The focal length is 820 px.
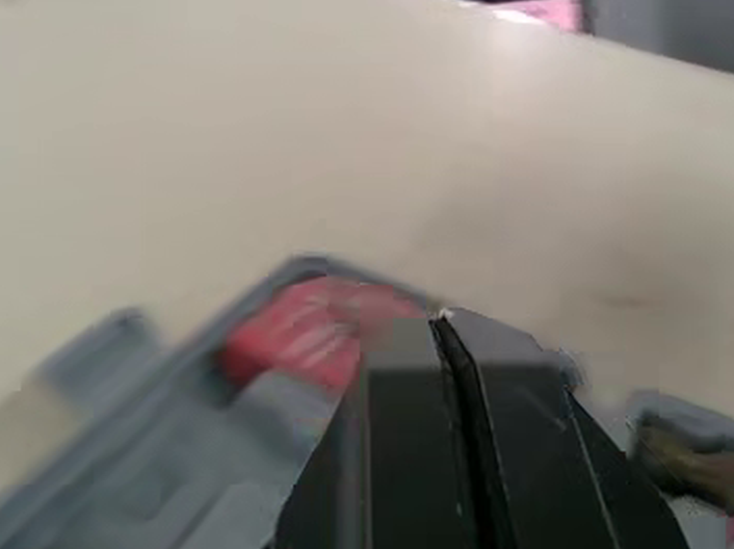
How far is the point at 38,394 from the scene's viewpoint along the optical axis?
25.1cm

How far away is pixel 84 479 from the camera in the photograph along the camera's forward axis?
210mm

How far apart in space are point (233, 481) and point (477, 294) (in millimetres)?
147

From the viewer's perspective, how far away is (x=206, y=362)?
0.251m

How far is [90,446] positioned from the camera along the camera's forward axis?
21.6 cm

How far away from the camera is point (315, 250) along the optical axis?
343 millimetres

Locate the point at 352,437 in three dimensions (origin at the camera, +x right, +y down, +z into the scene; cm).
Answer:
(-0.1, 1.4, 7.1)

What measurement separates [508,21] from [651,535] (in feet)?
2.224

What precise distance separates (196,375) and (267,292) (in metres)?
0.052

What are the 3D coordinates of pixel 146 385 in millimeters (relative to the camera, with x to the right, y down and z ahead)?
(-63, 32, 234)

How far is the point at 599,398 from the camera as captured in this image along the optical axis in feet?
0.960

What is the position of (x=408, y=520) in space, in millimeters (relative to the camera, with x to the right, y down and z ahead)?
(3, 19, 63)

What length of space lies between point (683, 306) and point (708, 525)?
0.454 ft

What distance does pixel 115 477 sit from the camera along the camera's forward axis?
0.705 ft

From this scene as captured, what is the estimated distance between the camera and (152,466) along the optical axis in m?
0.221

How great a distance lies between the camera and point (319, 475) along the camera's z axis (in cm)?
7.0
